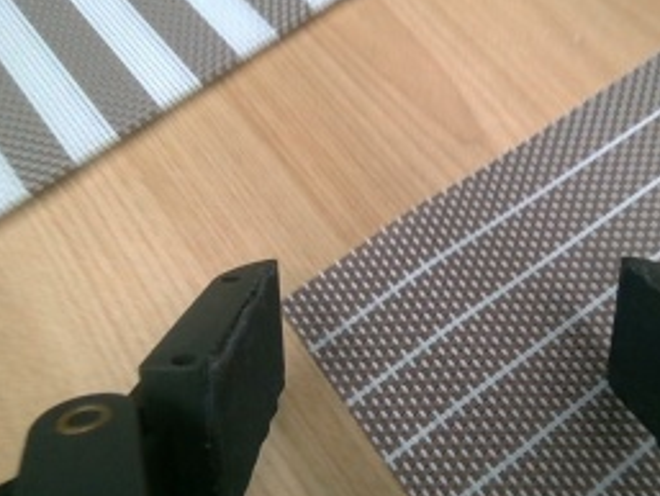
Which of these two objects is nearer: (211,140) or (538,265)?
(538,265)

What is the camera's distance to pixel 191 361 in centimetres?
6.7

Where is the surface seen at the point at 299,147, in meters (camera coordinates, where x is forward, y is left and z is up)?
(0.134, 0.007, 0.024)

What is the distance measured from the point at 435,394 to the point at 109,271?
0.246 ft

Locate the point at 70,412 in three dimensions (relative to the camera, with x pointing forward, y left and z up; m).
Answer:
(0.064, 0.028, -0.018)

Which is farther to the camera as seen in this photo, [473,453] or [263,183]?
[263,183]

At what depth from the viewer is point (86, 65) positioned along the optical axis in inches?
5.86

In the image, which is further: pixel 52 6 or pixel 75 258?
pixel 52 6

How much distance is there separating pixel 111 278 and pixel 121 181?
2.4 centimetres

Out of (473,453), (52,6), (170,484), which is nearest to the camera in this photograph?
(170,484)

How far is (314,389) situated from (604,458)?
5.5 cm

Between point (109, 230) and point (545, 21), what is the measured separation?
0.119 m

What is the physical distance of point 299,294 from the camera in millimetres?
121

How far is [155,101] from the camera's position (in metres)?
0.141

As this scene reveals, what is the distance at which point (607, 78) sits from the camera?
0.131m

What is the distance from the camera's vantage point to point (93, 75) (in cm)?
14.7

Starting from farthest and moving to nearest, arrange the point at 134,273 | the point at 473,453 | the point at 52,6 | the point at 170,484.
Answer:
the point at 52,6 > the point at 134,273 > the point at 473,453 > the point at 170,484

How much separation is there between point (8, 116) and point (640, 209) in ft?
0.494

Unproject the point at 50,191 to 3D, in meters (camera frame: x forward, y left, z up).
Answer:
(0.138, 0.064, 0.013)

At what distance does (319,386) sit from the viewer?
0.370ft

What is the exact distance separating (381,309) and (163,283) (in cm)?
4.7

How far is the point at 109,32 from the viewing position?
15.3 centimetres

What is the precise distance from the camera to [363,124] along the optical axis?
0.442 ft
